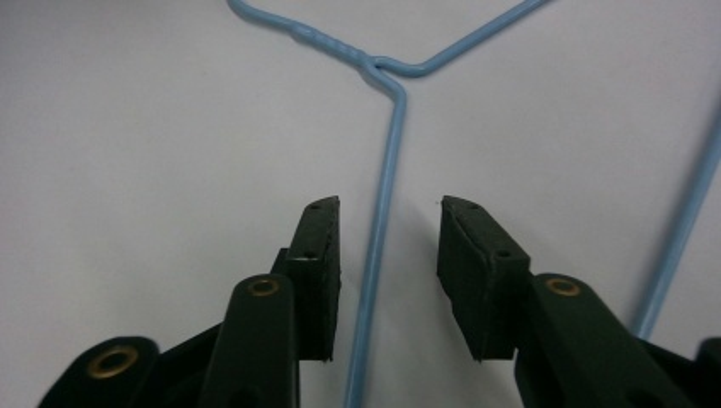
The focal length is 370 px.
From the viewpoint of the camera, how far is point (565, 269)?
0.370 ft

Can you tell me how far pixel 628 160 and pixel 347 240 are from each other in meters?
0.10

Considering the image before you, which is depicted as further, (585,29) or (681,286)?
(585,29)

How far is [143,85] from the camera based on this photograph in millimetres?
146

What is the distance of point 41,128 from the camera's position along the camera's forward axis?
14.2cm

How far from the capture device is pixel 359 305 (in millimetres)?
113

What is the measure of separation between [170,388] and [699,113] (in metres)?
0.17

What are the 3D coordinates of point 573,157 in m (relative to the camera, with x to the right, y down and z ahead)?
(0.073, -0.016, 0.125)

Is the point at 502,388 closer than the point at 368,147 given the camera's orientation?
Yes

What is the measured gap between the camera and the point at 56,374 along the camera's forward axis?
0.11 m

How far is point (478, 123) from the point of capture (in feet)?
0.43

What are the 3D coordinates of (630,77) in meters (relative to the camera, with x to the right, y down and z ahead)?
(0.099, -0.046, 0.134)

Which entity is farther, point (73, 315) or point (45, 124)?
point (45, 124)

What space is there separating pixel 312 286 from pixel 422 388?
2.18 inches

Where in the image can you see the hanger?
(380,211)

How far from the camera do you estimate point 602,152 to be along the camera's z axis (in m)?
0.12

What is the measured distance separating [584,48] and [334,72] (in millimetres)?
96

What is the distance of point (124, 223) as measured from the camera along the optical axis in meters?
0.13
